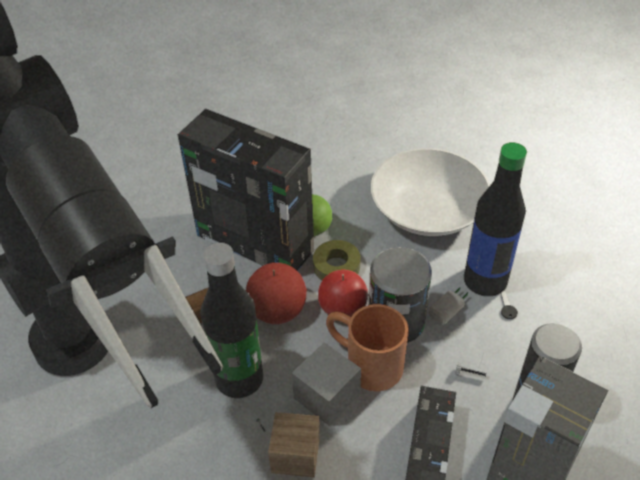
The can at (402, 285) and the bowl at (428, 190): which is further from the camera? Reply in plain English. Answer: The bowl, I'd say.
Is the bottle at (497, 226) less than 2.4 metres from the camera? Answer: yes
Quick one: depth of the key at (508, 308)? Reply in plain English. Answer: Maybe 1.03 metres.
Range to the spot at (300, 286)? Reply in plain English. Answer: That's 0.99 metres.
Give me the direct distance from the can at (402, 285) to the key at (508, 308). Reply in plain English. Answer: It comes to 0.19 metres.
